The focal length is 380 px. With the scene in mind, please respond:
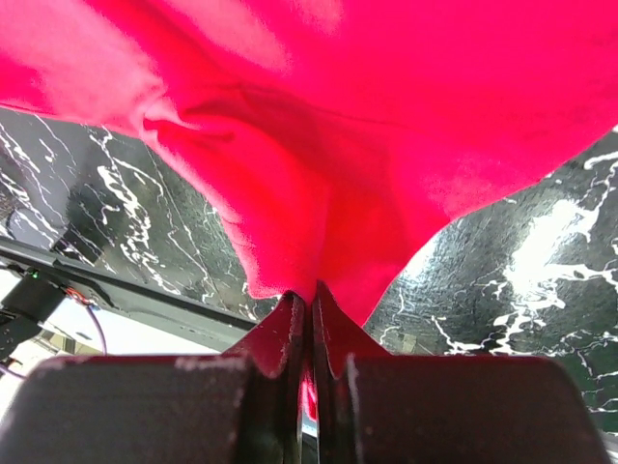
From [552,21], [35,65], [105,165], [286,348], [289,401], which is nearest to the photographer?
[289,401]

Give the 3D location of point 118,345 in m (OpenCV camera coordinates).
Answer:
(-0.426, 0.239, 0.822)

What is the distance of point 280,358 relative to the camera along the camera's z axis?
2.88 inches

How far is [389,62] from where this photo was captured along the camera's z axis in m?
0.14

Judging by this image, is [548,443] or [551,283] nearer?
[548,443]

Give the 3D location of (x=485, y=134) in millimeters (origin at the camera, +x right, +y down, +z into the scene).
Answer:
(67, -39, 146)

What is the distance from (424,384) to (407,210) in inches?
6.11

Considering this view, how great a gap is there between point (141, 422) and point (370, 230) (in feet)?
0.52

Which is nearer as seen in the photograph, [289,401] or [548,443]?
[548,443]

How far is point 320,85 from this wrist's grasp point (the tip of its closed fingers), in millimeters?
81

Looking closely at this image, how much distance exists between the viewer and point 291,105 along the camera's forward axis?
0.545 feet

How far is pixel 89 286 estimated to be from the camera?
1.717 feet

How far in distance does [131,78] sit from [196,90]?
0.119 feet

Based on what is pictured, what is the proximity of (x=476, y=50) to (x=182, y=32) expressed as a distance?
0.12 meters

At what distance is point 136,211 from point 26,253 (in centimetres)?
32.9

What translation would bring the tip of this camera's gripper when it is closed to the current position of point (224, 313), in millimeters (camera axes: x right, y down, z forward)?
(-102, 71, 294)

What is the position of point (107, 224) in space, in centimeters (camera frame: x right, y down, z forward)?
(-19.7, -1.1, 36.0)

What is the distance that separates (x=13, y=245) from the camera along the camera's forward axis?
52.9cm

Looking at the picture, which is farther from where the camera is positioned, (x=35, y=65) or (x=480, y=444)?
(x=35, y=65)

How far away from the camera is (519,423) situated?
0.03 m

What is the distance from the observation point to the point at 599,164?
0.487 ft

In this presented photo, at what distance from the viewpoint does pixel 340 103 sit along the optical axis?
0.517 ft

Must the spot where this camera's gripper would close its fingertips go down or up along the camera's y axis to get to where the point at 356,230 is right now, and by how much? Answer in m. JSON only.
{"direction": "up", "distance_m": 0.022}

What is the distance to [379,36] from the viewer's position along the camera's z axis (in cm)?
13.3

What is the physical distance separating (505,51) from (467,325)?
0.20 metres

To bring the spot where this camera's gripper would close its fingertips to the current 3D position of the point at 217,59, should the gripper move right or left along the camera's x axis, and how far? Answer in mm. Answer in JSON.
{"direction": "left", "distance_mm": 39}

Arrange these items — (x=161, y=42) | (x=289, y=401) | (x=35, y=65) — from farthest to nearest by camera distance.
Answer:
(x=35, y=65) → (x=161, y=42) → (x=289, y=401)
